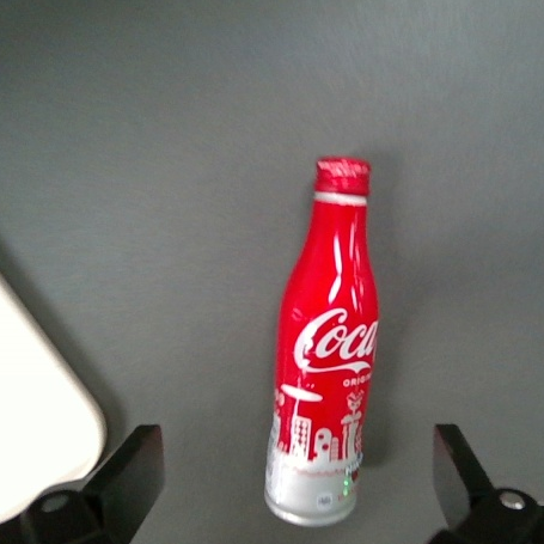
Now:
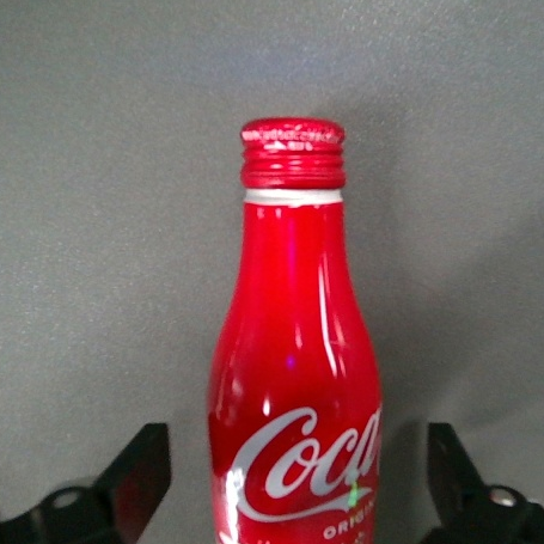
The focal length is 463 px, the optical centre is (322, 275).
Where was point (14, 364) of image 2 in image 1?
[150, 290]
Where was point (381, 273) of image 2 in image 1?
[382, 250]
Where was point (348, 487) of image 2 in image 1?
[358, 358]
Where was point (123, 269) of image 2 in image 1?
[227, 236]
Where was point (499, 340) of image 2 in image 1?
[449, 296]
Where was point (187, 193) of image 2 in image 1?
[271, 193]
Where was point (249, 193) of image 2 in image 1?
[317, 194]
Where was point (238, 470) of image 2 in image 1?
[301, 340]
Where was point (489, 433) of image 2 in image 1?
[440, 354]
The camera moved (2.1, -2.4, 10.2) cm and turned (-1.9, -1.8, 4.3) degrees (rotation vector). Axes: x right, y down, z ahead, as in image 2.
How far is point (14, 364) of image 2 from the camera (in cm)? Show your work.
Same point in image 1: (150, 290)
Lens distortion: small
Without the rotation = (150, 290) rotated by (1.9, 1.8, -4.3) degrees = (168, 287)
Parallax in x = 168 - 14 = 154 px
Pixels from centre = 168 - 322 = -154 px
Depth = (focal length * move right - pixels from centre * move ahead) / parallax = (463 * 2.1 - (-154) * 10.2) / 154 = (972.3 - (-1570.8)) / 154 = 2543.1 / 154 = 16.5 cm
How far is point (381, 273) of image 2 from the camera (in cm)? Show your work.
Same point in image 1: (382, 250)
Lens distortion: small
Without the rotation = (382, 250) rotated by (1.9, 1.8, -4.3) degrees = (394, 229)
Parallax in y = 229 - 273 = -44 px
Pixels from centre = 229 - 275 = -46 px
Depth = (focal length * move down - pixels from centre * move ahead) / parallax = (463 * (-2.4) - (-46) * 10.2) / (-44) = (-1111.2 - (-469.2)) / (-44) = -642 / (-44) = 14.6 cm
